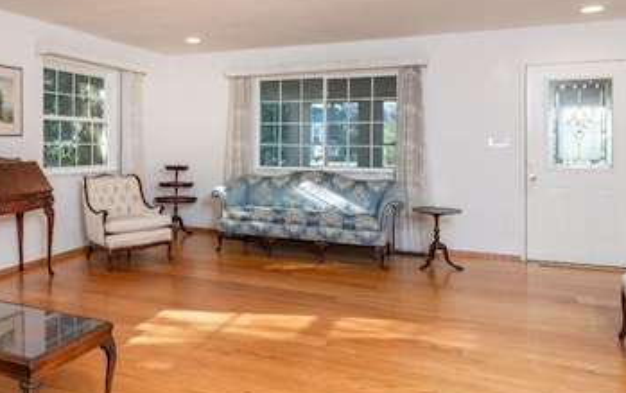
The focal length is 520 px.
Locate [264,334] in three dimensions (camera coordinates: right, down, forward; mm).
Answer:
(-338, 887, 3456)

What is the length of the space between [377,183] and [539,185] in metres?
1.59

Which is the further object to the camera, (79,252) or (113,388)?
(79,252)

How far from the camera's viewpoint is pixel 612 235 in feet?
19.1

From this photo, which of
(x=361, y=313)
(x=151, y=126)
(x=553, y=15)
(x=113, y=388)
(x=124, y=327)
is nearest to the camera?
(x=113, y=388)

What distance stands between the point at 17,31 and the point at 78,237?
2.32 m

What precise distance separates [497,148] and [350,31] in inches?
78.1

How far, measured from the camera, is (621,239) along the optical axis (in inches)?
228

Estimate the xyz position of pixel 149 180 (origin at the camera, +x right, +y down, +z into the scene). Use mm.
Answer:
(-2225, -214, 6751)

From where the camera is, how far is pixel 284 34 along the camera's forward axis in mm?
5677

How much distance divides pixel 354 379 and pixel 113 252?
2.97 meters

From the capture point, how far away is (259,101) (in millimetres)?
6686

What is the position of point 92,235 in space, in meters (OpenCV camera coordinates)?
(-2.25, 0.41, 5.00)

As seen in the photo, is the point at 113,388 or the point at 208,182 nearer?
the point at 113,388

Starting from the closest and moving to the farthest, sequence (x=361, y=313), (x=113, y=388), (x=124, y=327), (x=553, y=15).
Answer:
(x=113, y=388) < (x=124, y=327) < (x=361, y=313) < (x=553, y=15)

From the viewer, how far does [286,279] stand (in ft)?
16.0

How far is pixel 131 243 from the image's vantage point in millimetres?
4972

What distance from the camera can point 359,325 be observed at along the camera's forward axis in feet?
12.3

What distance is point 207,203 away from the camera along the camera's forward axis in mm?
6913

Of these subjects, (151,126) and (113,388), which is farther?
(151,126)

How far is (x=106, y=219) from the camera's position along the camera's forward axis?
4.87 m

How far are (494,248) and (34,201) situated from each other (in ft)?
15.4

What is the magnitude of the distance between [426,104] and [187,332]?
3.89 metres
